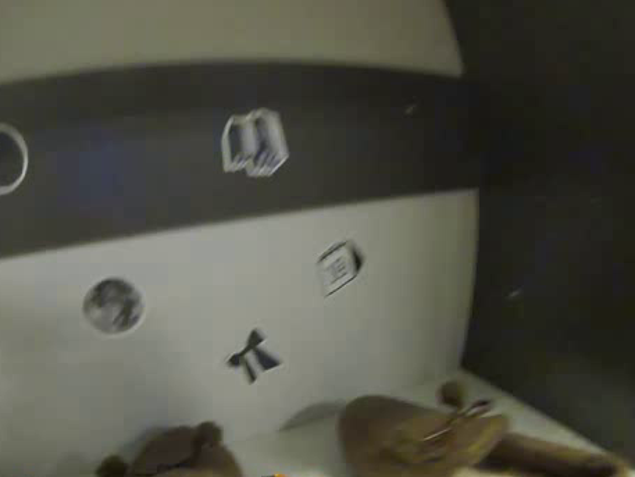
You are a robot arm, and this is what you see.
Pick the nearer of point (470, 234) and point (295, 330).
Answer: point (295, 330)
Would point (427, 54) be farther from the viewpoint than point (91, 294)? Yes or no?
Answer: yes
Please report how much more distance separates the camera from point (364, 397) than from point (0, 356). Answer in centimetres. Roughly is fine.
Answer: 10
How far from point (470, 234) is point (210, 420)? Answer in centimetres. Roughly is fine.
Answer: 29
